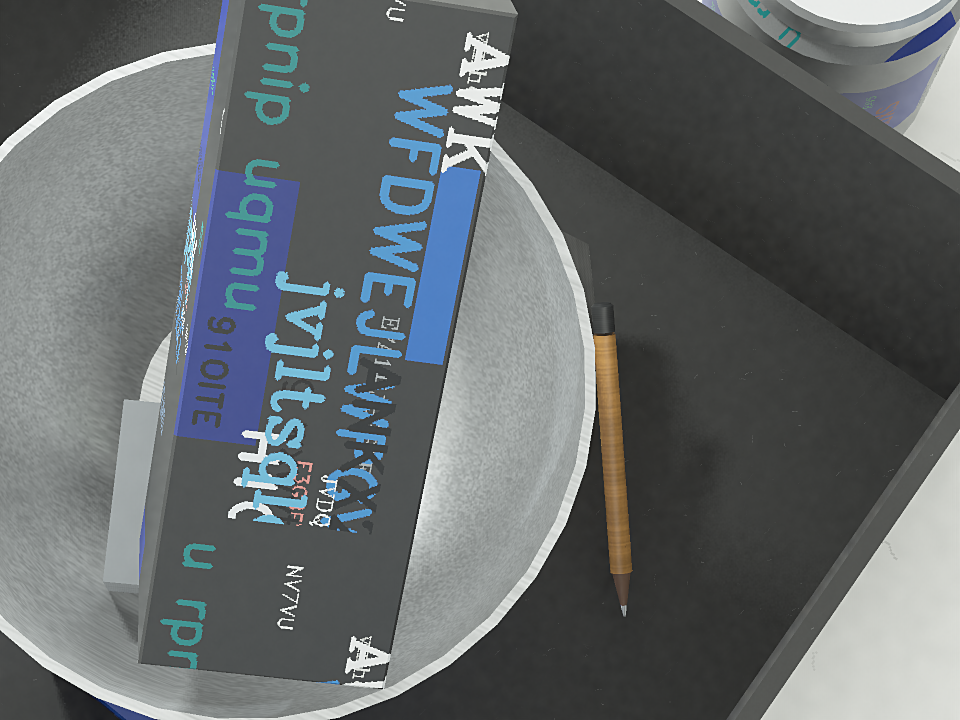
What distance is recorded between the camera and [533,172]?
2.910ft

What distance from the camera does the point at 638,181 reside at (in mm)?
874

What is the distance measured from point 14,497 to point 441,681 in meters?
0.173

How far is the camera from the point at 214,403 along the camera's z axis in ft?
2.072

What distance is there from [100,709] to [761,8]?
1.051 feet

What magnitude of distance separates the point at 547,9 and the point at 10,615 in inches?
10.11

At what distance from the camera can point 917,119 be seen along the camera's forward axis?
89.6 centimetres

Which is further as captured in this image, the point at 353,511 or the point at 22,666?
the point at 22,666

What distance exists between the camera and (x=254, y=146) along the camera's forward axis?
60.7 cm

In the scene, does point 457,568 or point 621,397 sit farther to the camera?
point 621,397

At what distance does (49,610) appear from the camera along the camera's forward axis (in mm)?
722

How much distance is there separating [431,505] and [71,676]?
133 millimetres

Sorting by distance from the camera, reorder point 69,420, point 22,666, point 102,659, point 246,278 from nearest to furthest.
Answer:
point 246,278 < point 102,659 < point 69,420 < point 22,666

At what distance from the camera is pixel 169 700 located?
703 mm

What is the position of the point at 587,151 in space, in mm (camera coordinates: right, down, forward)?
(38, -74, 882)

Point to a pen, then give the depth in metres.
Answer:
(612, 448), 0.821 metres

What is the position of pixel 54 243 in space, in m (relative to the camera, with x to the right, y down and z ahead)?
(-0.129, -0.035, 0.753)

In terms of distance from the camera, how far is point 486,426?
761 mm
